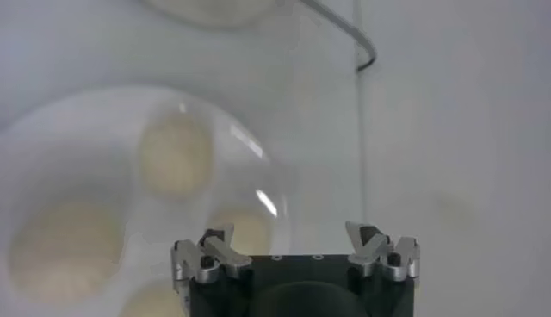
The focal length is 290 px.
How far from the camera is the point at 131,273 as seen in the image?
284 millimetres

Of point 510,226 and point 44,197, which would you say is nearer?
point 44,197

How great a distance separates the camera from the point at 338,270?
15.2 cm

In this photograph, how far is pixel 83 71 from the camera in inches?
10.93

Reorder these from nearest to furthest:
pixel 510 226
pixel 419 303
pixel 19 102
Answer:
1. pixel 19 102
2. pixel 510 226
3. pixel 419 303

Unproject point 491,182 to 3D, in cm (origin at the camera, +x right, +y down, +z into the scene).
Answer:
(26.2, 2.5, 34.9)

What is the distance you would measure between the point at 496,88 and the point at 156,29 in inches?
16.13

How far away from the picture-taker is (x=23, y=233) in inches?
9.57

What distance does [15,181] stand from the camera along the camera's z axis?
0.792 ft

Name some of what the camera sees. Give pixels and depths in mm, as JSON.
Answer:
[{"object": "plate", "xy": [86, 112], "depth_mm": 269}]

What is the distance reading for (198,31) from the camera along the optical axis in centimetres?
34.4

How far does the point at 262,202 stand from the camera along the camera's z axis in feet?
1.210

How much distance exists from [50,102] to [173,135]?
4.40 inches

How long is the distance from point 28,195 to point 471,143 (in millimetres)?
486

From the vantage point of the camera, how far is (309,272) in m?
0.151

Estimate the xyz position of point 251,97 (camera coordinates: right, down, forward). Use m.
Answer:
(-0.035, -0.084, 0.375)

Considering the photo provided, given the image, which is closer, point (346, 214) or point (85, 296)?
point (85, 296)

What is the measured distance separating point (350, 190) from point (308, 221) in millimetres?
98
